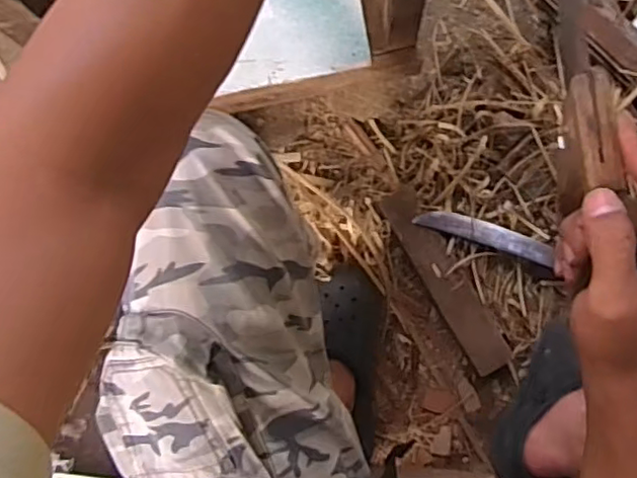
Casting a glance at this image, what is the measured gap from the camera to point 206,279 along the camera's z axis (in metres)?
0.438

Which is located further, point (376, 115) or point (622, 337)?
point (376, 115)

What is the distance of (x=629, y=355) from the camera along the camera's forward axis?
312 millimetres

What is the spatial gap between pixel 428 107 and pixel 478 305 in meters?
0.299

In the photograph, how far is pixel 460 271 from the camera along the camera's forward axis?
860mm

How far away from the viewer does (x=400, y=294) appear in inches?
34.97

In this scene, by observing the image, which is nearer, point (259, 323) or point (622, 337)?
point (622, 337)

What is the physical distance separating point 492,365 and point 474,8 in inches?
20.45

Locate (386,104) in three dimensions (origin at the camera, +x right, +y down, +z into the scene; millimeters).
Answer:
(101, -199, 921)

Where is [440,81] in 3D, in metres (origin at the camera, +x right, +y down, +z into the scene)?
(0.180, -0.233, 0.917)

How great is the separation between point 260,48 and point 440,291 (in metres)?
0.408

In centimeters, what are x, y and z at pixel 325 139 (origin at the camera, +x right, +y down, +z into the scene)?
(1.1, -15.0, 93.9)

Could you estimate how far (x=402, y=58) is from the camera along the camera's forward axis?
820 mm

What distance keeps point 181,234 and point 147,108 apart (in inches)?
7.86

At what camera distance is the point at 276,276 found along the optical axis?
48.1cm

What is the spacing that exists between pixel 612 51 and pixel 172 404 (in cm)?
69.8

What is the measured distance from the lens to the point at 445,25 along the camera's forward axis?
3.010ft

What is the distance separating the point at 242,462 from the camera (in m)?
0.466

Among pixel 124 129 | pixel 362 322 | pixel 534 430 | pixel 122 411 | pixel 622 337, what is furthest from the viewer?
pixel 362 322

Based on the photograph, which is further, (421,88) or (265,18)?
(421,88)

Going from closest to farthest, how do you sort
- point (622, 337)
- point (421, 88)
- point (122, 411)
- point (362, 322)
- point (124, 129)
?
point (124, 129), point (622, 337), point (122, 411), point (362, 322), point (421, 88)

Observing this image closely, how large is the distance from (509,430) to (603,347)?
1.521ft

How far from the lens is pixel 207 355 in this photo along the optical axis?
43.5 centimetres
